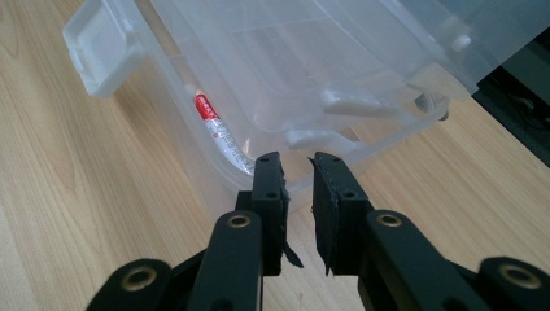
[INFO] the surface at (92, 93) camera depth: 7.2 inches
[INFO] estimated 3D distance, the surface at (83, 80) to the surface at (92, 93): 0.5 inches
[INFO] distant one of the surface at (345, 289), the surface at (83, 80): the surface at (345, 289)
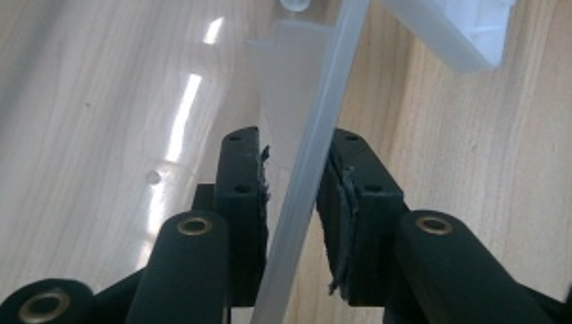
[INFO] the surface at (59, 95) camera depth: 7.6 inches
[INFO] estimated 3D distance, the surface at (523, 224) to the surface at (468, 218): 0.8 inches
